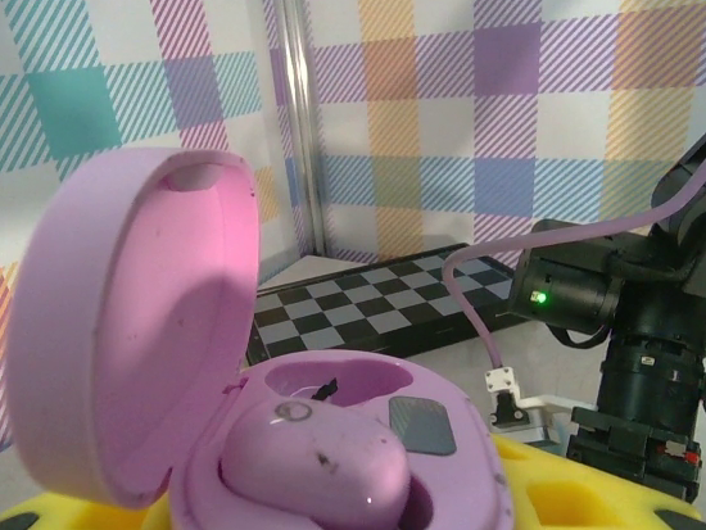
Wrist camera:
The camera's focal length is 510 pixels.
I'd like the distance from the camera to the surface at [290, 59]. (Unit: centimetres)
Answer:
Roughly 82.0cm.
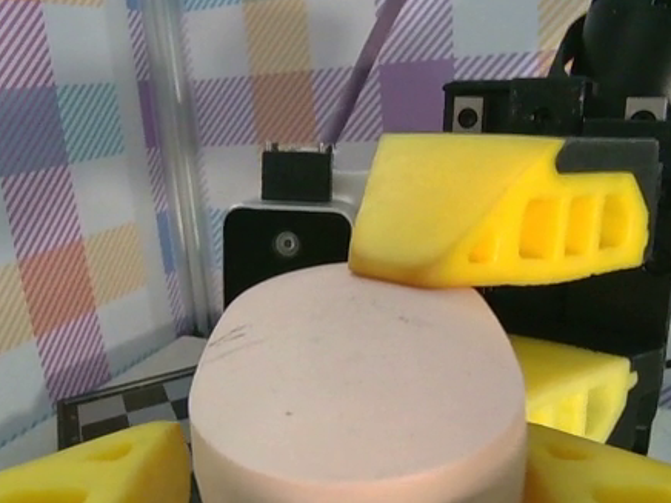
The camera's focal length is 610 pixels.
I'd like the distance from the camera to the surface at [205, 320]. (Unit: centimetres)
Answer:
Roughly 88.3cm.
